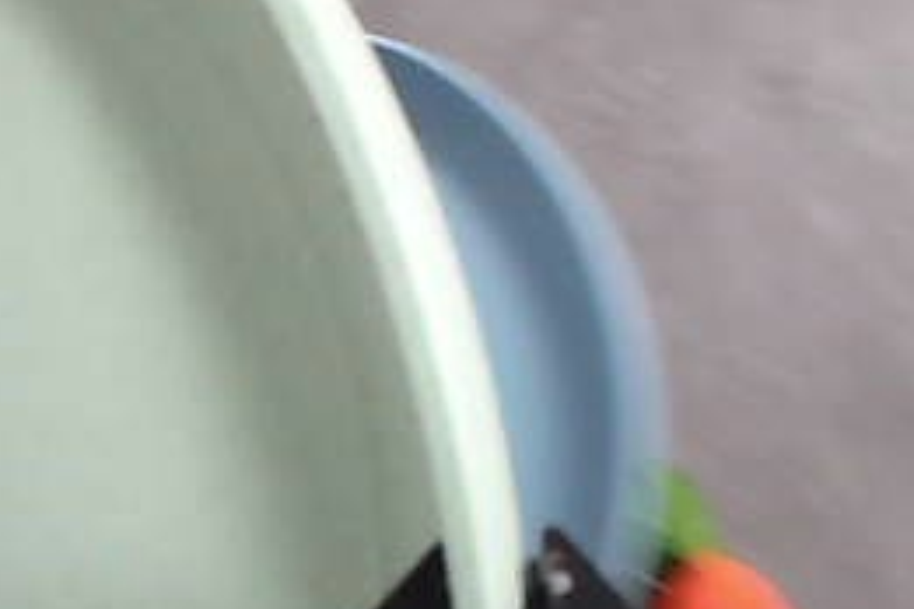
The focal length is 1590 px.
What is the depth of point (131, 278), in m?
0.159
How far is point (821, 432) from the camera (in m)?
0.565
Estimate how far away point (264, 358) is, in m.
0.152
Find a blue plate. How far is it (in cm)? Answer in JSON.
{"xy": [551, 271], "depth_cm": 36.0}
